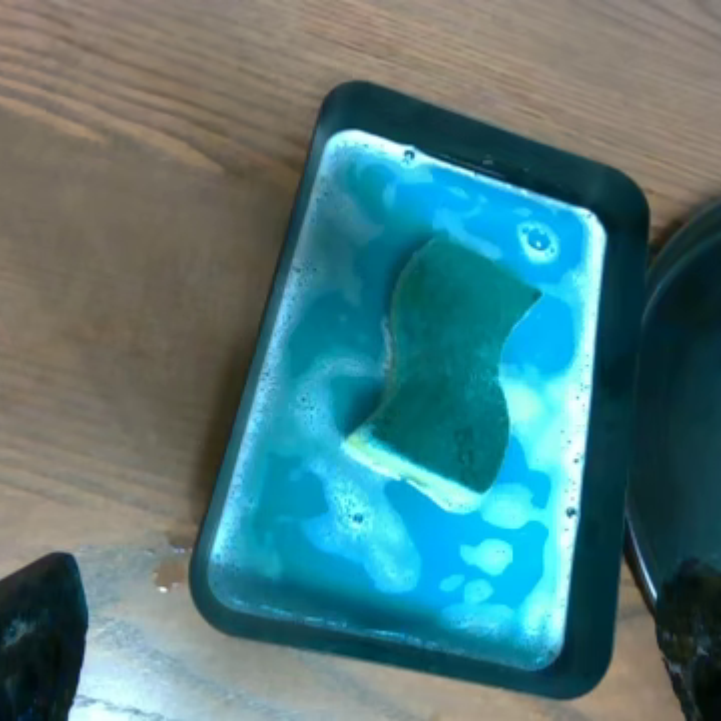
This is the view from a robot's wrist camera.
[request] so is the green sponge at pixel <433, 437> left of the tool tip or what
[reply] no
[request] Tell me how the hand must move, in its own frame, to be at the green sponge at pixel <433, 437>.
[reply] right by 2.7 cm / down by 8.9 cm / forward by 18.0 cm
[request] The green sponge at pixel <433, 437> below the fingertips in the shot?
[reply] no
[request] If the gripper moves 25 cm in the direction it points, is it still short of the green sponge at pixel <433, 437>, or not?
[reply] no
